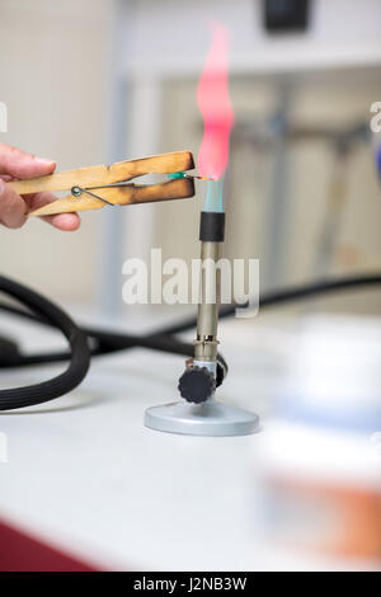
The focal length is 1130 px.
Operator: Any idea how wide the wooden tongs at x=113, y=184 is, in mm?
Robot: Approximately 28 mm.
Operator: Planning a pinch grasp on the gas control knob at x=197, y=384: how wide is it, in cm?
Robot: Approximately 2.5 cm.
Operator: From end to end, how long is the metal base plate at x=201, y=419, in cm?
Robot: Approximately 8.1 cm.
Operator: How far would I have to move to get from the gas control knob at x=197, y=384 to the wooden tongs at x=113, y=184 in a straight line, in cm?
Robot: Approximately 15.2 cm.
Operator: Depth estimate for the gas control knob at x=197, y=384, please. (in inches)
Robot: Approximately 30.1 in.
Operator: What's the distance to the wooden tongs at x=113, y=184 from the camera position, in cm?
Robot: Approximately 79.3 cm.
